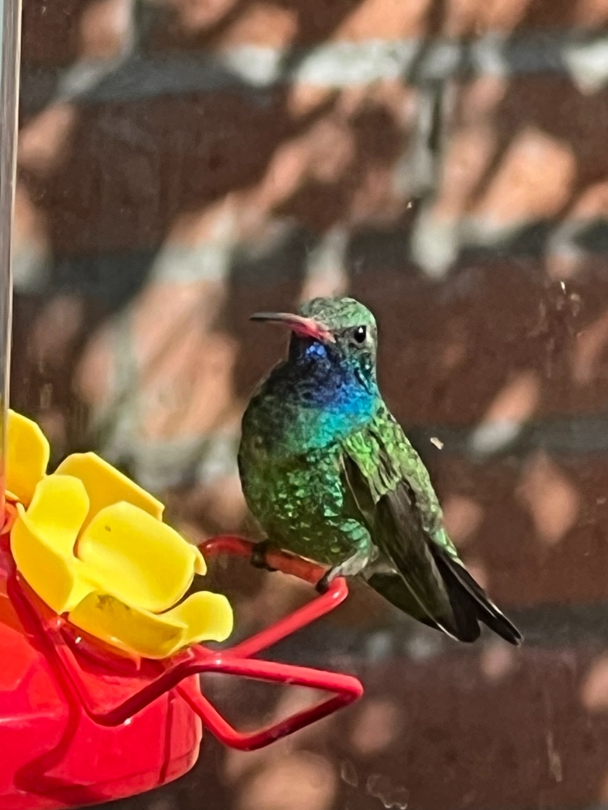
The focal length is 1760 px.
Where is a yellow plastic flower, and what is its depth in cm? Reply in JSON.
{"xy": [106, 552], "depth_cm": 35.9}
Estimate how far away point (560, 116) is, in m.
0.481
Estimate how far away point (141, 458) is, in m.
0.481
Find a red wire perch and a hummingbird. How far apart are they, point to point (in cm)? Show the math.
Red wire perch: pixel (152, 679), depth ≈ 35.0 cm
Hummingbird: pixel (353, 474), depth ≈ 40.0 cm
Offset in the image plane ≈ 5.6 cm
Depth offset = 40.0 - 35.0 = 5.0 cm
Total distance = √(offset in the image plane² + depth offset²) = √(5.6² + 5.0²) = 7.5 cm
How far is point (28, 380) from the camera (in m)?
0.476
